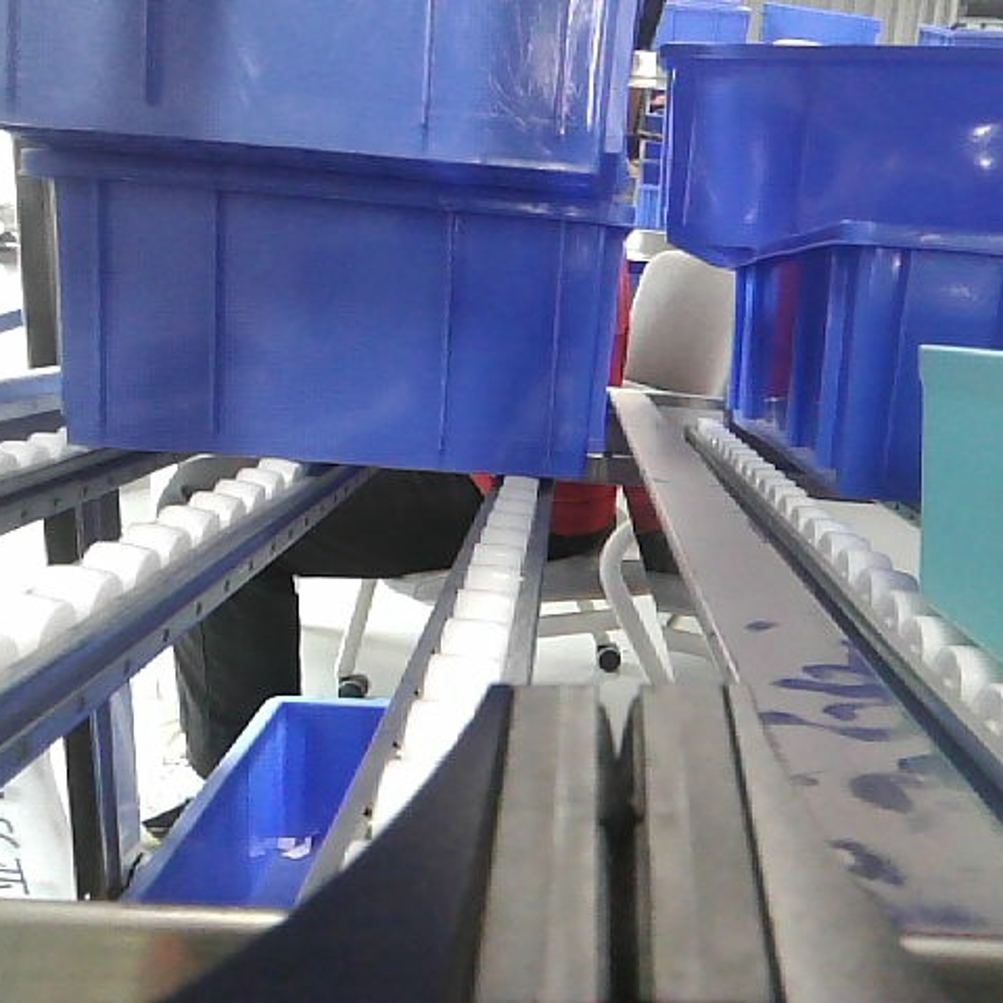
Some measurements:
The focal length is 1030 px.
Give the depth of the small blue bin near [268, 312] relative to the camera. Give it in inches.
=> Approximately 24.0 in.
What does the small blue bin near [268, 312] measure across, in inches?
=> Looks like 6.6 in.
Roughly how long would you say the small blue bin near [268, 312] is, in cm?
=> Looks like 31.8 cm.
